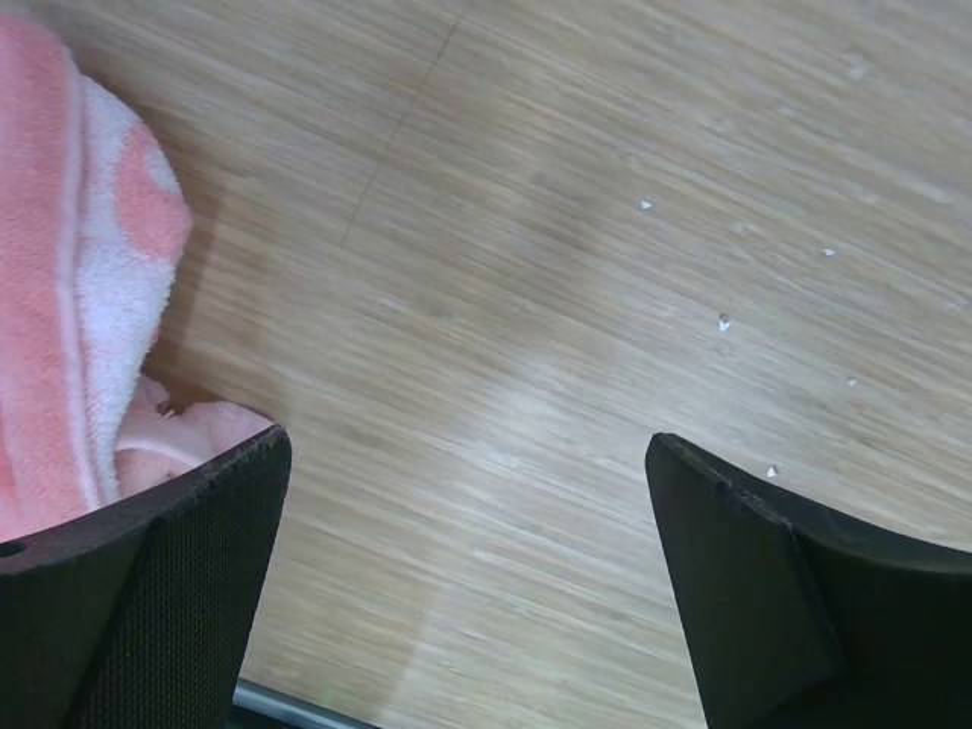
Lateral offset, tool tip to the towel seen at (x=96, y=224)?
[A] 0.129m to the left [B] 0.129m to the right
[A]
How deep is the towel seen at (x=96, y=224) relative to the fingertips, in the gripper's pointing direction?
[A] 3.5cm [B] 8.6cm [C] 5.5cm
[B]
